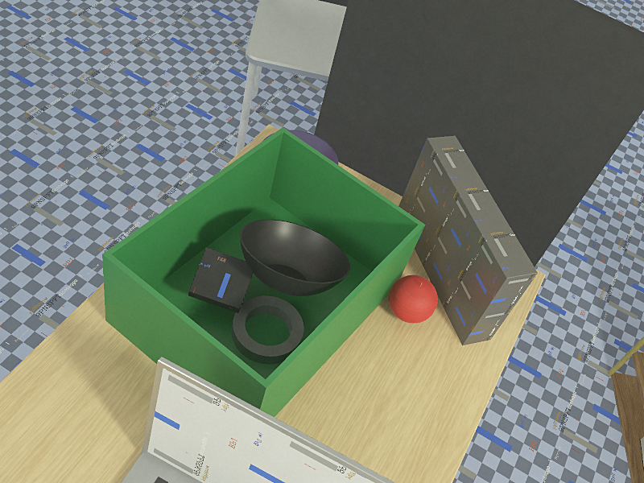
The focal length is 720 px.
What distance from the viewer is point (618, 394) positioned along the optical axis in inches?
90.96

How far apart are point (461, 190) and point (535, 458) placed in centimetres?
123.7

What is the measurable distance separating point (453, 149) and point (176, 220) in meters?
0.49

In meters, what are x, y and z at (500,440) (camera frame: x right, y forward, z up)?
(0.525, 2.134, -0.587)

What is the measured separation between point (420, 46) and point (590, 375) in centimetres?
133.4

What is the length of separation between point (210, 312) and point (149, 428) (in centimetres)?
25.8

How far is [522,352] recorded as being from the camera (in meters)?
2.36

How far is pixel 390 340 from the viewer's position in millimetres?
1217

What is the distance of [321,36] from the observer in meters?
2.45

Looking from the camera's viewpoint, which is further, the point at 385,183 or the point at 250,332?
the point at 385,183

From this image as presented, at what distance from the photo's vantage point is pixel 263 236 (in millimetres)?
1197

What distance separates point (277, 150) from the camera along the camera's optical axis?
4.144 ft

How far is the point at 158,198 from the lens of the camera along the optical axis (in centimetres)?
246.1

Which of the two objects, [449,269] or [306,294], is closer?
[306,294]

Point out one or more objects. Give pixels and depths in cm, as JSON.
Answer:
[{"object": "bowl", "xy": [292, 258], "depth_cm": 121.4}, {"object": "box", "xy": [221, 280], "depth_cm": 114.5}]

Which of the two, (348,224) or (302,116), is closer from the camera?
(348,224)

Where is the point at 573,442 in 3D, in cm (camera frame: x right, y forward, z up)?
(75.7, 218.0, -60.4)

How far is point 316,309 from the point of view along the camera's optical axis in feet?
4.02
